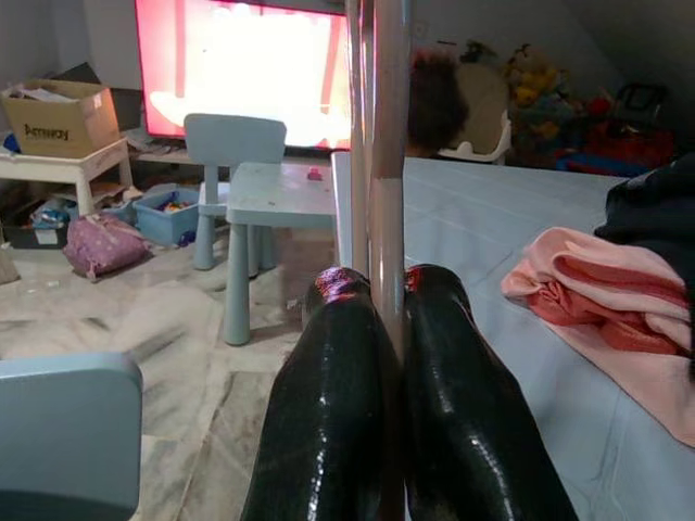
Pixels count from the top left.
If you stretched a string from point [618, 250] straight to point [640, 430], how long would it be?
Close to 11 cm.
Calculate the distance from point [77, 333] to point [630, 359].
Around 149 cm.
Would you say point [209, 369] lies more than 200 cm from where the camera is? Yes or no?
no
